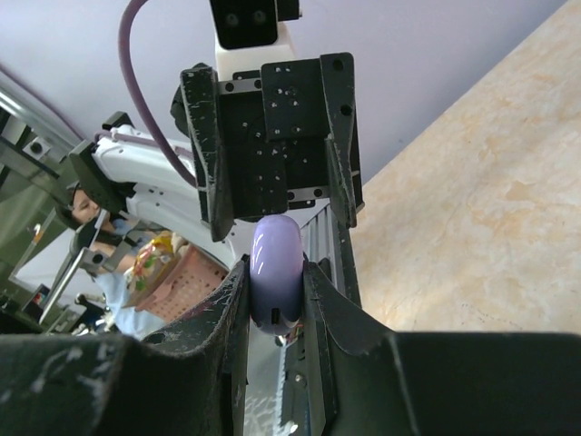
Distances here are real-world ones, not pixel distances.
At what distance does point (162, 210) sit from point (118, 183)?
6.9 cm

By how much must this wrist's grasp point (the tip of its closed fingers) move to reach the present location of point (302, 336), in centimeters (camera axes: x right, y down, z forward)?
(2.3, 15.9, 40.3)

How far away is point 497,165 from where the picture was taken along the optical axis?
1.507ft

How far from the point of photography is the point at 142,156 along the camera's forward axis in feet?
1.407

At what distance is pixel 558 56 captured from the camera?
1.651ft

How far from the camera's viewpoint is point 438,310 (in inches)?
15.22

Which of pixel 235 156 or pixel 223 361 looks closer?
pixel 223 361

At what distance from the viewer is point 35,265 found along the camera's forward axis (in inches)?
142.90

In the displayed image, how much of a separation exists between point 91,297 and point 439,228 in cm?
307.5

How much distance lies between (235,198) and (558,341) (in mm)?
223

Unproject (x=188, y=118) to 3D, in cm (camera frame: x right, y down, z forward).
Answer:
(-6.2, -6.2, 21.6)

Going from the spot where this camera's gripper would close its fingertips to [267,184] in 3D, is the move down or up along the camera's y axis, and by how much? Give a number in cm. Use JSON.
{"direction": "up", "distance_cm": 4.5}

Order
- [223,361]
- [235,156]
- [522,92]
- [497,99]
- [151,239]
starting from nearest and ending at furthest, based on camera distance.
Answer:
1. [223,361]
2. [235,156]
3. [522,92]
4. [497,99]
5. [151,239]

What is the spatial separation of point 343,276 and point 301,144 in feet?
1.268

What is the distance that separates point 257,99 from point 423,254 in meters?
0.322

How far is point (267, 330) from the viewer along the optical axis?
0.426 feet

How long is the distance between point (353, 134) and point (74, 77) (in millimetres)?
753

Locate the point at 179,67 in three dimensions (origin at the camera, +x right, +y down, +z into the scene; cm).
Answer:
(-22.7, -31.3, 72.2)

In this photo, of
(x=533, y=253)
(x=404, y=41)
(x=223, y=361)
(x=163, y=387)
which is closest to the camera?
(x=163, y=387)

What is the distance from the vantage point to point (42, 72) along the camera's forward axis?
29.27 inches

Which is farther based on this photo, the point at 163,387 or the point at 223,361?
the point at 223,361

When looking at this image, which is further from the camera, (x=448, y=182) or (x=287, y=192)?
(x=448, y=182)

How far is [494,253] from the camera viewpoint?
0.375 metres

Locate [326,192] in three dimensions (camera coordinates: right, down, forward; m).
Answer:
(0.026, -0.020, 0.253)

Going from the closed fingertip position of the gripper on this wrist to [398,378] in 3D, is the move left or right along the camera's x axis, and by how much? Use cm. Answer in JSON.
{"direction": "right", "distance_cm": 1.6}

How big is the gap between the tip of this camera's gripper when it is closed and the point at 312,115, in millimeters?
127

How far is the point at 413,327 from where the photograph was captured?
40.1 centimetres
